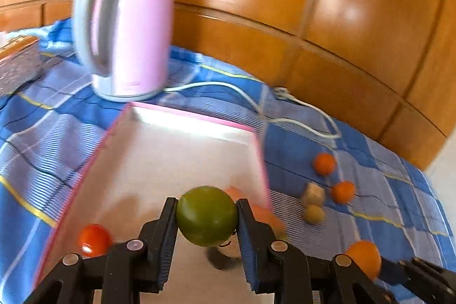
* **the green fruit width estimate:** 31 millimeters
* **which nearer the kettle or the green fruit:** the green fruit
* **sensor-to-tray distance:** 269 millimeters
